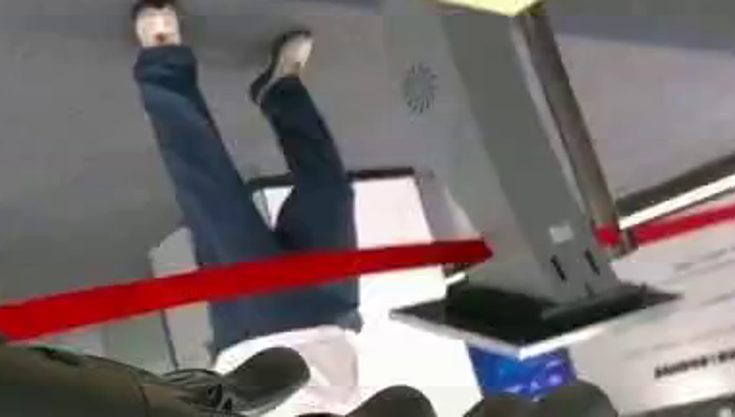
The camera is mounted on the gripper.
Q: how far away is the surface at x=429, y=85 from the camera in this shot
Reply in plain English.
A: About 1.60 m from the camera.
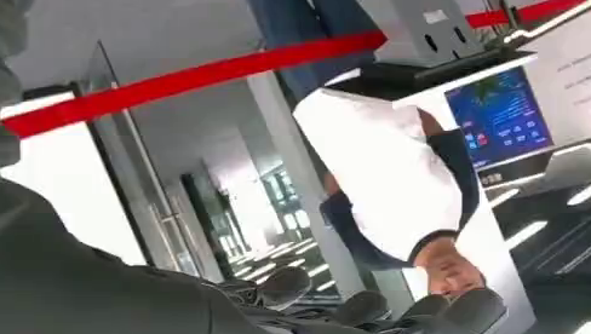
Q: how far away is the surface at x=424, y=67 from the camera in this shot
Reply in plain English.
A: About 1.24 m from the camera.
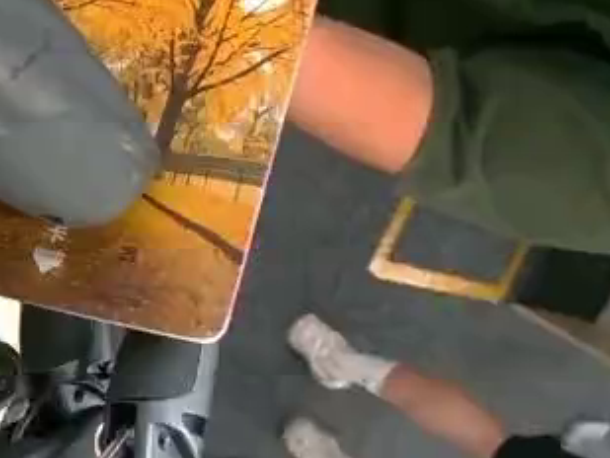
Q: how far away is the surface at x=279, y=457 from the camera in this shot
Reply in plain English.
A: About 2.26 m from the camera.
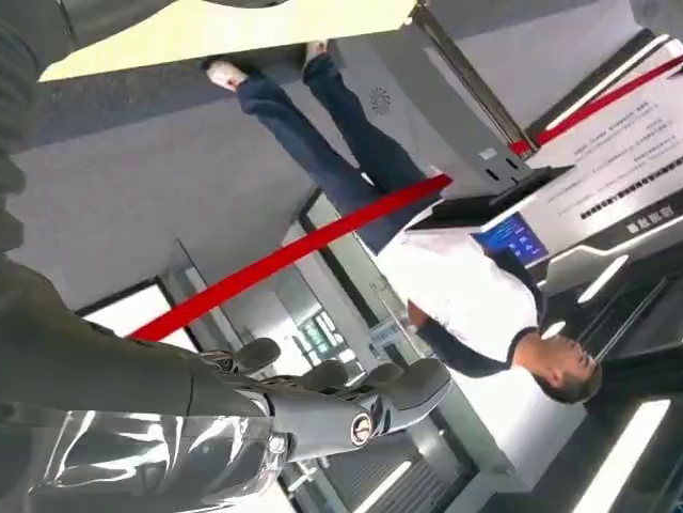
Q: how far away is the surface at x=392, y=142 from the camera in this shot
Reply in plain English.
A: About 1.68 m from the camera.
